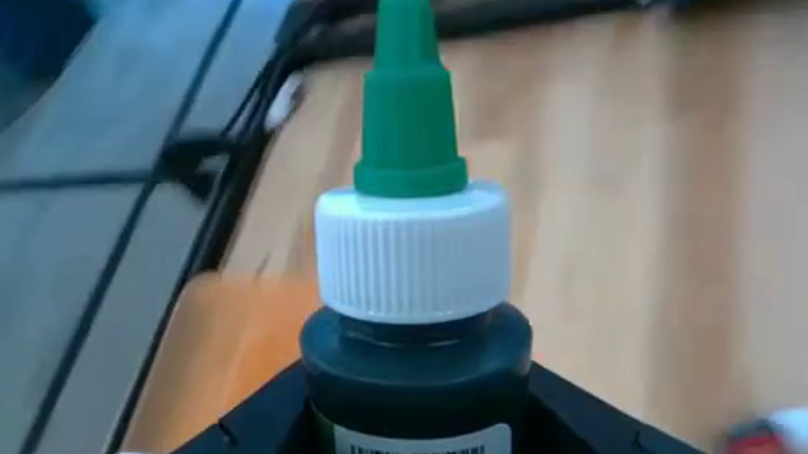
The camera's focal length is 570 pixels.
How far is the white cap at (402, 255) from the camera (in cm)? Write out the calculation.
True span ~ 2.5 cm
Endpoints: (318, 260), (510, 250)
Span in the image = sqrt((510 - 318)**2 + (260 - 250)**2) = 192 px
Depth = focal length * true span / span in the image = 570 * 2.5 / 192 = 7.4 cm
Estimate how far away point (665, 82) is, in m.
0.363
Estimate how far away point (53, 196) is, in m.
2.359
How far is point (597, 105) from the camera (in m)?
0.379
